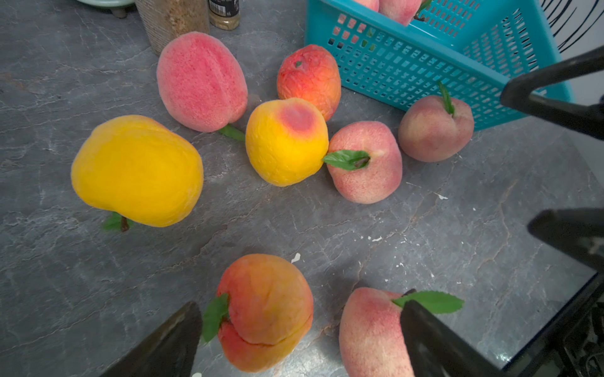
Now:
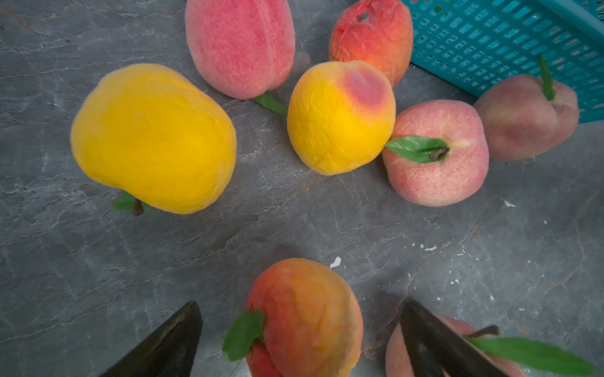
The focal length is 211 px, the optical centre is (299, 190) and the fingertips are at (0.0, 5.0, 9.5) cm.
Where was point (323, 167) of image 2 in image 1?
[276, 180]
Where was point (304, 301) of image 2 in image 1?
[257, 280]
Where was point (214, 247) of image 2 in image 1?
[190, 254]
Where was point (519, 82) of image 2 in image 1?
[427, 101]
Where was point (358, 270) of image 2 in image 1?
[315, 262]
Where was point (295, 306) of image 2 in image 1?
[250, 285]
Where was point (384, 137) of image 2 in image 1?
[319, 153]
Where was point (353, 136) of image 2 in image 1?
[292, 154]
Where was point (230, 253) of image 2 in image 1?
[204, 258]
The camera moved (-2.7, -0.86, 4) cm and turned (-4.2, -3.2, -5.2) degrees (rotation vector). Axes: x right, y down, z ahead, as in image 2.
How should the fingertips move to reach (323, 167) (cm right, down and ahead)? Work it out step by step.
Match in image 1: (276, 180)
Lens distortion: small
Corrected for the turn = (276, 180) rotated by (4.2, 3.2, 5.2) degrees = (289, 163)
Parallax in x = 289 − 323 = -34 px
Pixels from centre = 289 − 299 = -10 px
Depth = (focal length × move right − pixels from centre × move ahead) ÷ parallax = (211 × (-2.7) − (-10) × 4) ÷ (-34) = (-569.7 − (-40)) ÷ (-34) = -529.7 ÷ (-34) = 15.6 cm
Right of the camera = (x − centre x) × depth ÷ focal length = (323 − 299) × 15.6 ÷ 211 = 1.8 cm
Down from the camera = (y − centre y) × depth ÷ focal length = (167 − 190) × 15.6 ÷ 211 = -1.7 cm
Offset = (right, down, depth) − fingertips = (1.8, -1.7, 15.6) − (0.0, 5.0, 9.5) = (1.8, -6.7, 6.1) cm
Would the fingertips close on that exact spot? no
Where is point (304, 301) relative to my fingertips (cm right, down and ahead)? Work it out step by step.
Match in image 1: (257, 280)
Lens distortion: small
Corrected for the turn = (257, 280) rotated by (4.2, 3.2, 5.2) degrees = (263, 258)
Parallax in y = 258 − 301 = -43 px
Pixels from centre = 258 − 190 = 68 px
Depth = (focal length × move down − pixels from centre × move ahead) ÷ parallax = (211 × (-0.86) − 68 × 4) ÷ (-43) = (-181.46 − 272) ÷ (-43) = -453.46 ÷ (-43) = 10.5 cm
Right of the camera ≈ 0.2 cm
Down from the camera ≈ 5.2 cm
Offset = (right, down, depth) − fingertips = (0.2, 5.2, 10.5) − (0.0, 5.0, 9.5) = (0.2, 0.2, 1.0) cm
Would the fingertips close on that exact spot? maybe
